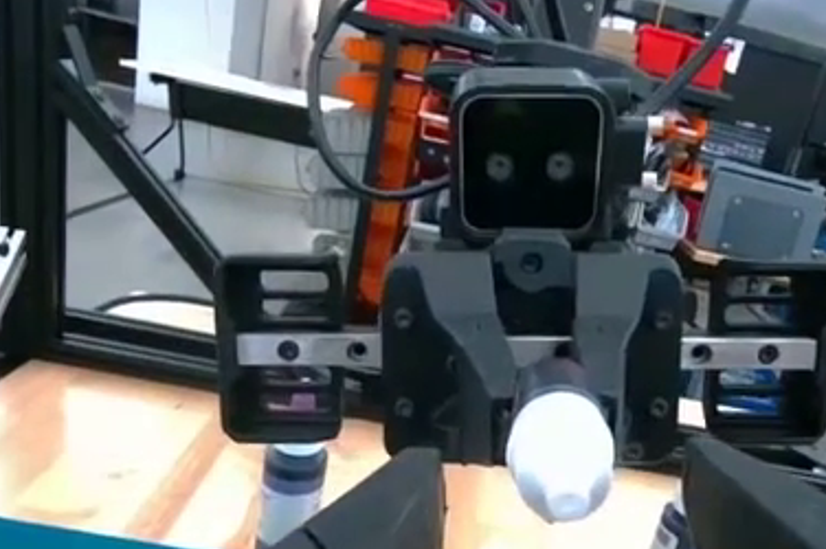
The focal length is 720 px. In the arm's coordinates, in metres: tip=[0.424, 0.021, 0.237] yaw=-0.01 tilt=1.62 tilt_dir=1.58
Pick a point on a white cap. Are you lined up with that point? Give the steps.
White cap: pixel (561, 451)
Where the gripper would land if lowered vertically: (568, 466)
Gap right in the image ≈ -0.001 m
Gap up in the image ≈ 0.003 m
Image right, in the arm's axes = (cos(yaw), sin(yaw)) = (cos(-0.01), sin(-0.01)) = (1.000, -0.010)
Image up, in the arm's axes = (-sin(yaw), cos(yaw)) = (0.010, 1.000)
Move = gap right * image right + gap up * image up = -0.001 * (1.000, -0.010) + 0.003 * (0.010, 1.000) = (-0.001, 0.003) m
Goal = tip + move = (0.424, 0.021) + (-0.001, 0.003) = (0.423, 0.024) m
Length of the move = sqrt((-0.001)^2 + 0.003^2) = 0.003 m
Lined up (within 0.02 m)? 0.003 < 0.02, so yes
